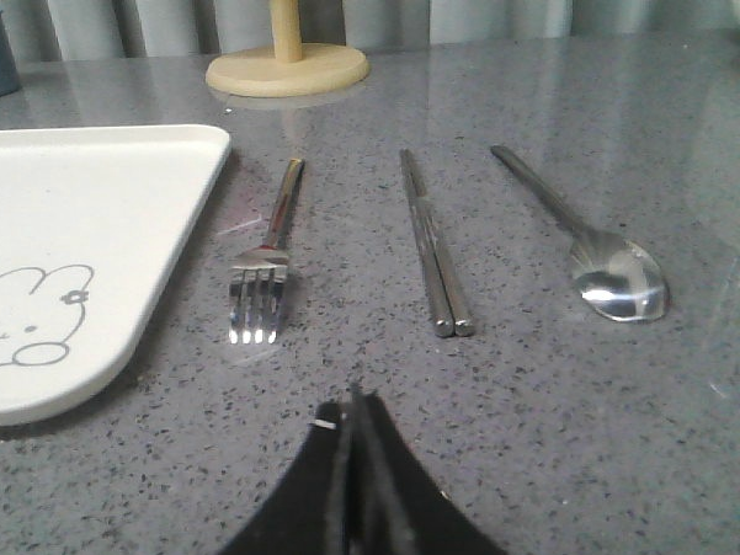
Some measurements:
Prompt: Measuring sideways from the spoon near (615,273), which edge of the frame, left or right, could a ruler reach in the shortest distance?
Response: Right.

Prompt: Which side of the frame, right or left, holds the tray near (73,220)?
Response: Left.

